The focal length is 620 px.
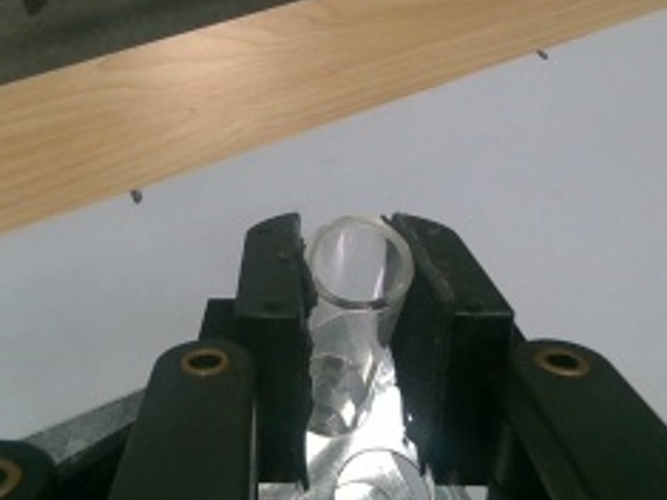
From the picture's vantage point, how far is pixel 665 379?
219 millimetres

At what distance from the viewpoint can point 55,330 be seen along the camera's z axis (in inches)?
8.06

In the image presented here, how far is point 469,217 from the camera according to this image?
0.810ft

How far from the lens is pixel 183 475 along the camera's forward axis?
55 mm

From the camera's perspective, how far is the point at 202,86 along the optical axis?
0.299 meters

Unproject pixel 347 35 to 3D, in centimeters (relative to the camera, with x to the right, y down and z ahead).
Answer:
(0.7, -11.3, 32.7)

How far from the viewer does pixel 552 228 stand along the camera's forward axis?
0.248m

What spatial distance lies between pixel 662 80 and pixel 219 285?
8.95 inches

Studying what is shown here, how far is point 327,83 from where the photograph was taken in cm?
30.7

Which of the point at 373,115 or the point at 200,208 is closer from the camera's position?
the point at 200,208

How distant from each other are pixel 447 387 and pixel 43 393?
15.9 cm

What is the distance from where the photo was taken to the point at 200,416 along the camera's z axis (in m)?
0.063

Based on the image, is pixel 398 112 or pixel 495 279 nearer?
pixel 495 279

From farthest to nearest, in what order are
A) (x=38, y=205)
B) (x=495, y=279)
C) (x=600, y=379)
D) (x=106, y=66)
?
(x=106, y=66)
(x=38, y=205)
(x=495, y=279)
(x=600, y=379)

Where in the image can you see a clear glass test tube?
(353, 291)

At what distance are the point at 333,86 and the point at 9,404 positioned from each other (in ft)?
0.667

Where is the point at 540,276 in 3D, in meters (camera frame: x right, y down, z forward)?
(0.077, 0.010, 0.236)

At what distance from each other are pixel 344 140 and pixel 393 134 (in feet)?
0.069
